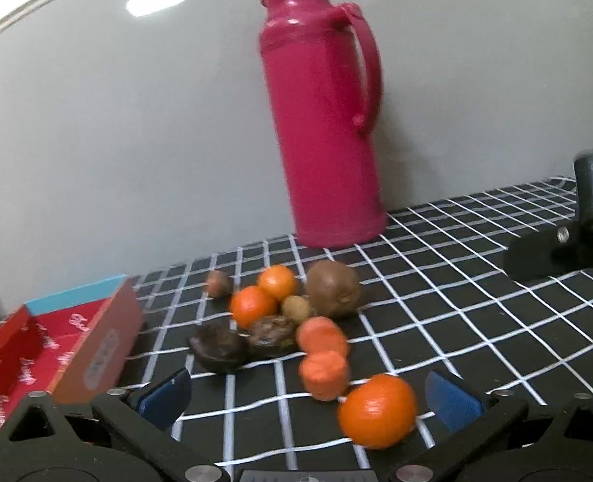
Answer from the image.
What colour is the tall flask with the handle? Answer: The tall flask is a deep pinkish red.
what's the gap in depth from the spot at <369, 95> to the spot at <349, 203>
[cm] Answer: 6.3 centimeters.
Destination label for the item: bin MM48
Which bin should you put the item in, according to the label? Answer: The item should go in bin MM48.
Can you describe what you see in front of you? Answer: I see a table with a grid-patterned cloth, holding a tall flask, an open box and a group of small round fruits, carrot-like pieces and brown items, with my gripper's fingers at the bottom of the view.
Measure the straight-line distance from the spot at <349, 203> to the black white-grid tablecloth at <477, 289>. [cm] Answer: 20.0 centimeters.
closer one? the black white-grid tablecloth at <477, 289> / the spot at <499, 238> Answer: The black white-grid tablecloth at <477, 289>.
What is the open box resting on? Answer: The open box is resting on the cloth-covered table.
